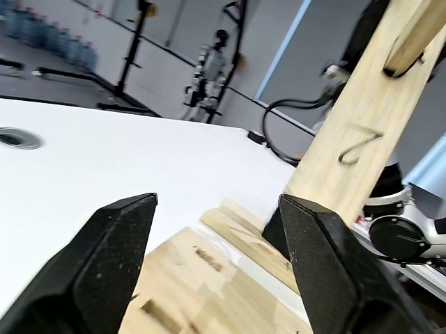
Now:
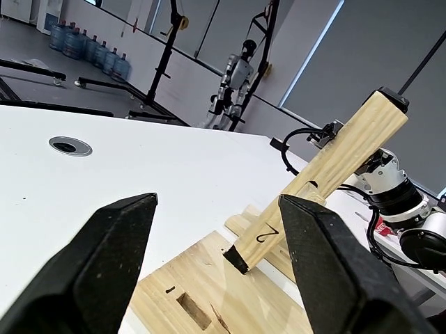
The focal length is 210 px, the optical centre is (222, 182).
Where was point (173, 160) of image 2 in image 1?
[142, 152]
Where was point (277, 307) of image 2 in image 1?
[255, 304]
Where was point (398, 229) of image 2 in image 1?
[371, 216]
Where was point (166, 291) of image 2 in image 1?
hidden
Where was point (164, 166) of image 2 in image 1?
[131, 159]
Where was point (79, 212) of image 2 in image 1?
[23, 214]
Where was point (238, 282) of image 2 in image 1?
[213, 281]
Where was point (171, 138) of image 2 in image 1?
[139, 129]
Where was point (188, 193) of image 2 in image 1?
[158, 187]
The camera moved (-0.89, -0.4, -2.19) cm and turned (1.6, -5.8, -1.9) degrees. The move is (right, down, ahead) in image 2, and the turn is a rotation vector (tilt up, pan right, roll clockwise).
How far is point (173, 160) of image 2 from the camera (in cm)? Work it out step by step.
Same point in image 1: (142, 152)
Lens distortion: small
Without the rotation = (142, 152) rotated by (-1.6, 5.8, 1.9) degrees = (167, 157)
Shift in x = 167 - 173 = -6 px, too small to triangulate
Depth by eye ~ 48.0 cm
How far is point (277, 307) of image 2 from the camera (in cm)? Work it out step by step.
Same point in image 1: (255, 304)
Lens distortion: small
Without the rotation = (255, 304) rotated by (-1.6, 5.8, 1.9) degrees = (274, 316)
Shift in y = 316 - 307 = 9 px, too small to triangulate
Depth by eye ~ 23.4 cm
